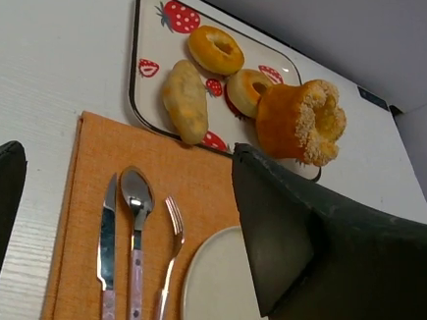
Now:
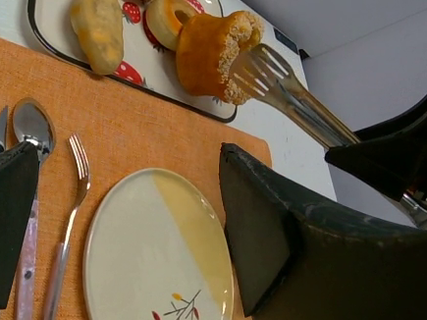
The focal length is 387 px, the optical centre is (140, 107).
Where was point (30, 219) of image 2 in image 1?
[136, 266]
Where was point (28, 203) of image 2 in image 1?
on the gripper
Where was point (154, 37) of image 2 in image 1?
[235, 107]
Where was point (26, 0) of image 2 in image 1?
[128, 86]
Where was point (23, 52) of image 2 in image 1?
[126, 129]
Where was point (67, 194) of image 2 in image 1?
[165, 247]
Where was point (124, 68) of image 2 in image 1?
[209, 137]
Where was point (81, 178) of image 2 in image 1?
[177, 233]
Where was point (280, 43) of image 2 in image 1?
[366, 102]
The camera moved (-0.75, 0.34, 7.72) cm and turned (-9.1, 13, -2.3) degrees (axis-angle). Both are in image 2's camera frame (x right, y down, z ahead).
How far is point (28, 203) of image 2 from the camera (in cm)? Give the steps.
In image 1: it moves with the camera, so can't triangulate
Depth by eye: about 13.7 cm
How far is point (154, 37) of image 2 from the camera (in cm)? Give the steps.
In image 1: (235, 107)
Lens distortion: small
With the camera's turn undone = (235, 107) rotated by (9.1, -13, 2.3) degrees = (147, 48)
Parallax in y = 48 - 37 = 11 px
Pixels from centre = 48 - 107 = -59 px
Depth = (focal length * move down - pixels from centre * move ahead) / parallax = (387 * 0.34 - (-59) * 7.72) / 11 = (131.58 - (-455.48)) / 11 = 587.06 / 11 = 53.4 cm
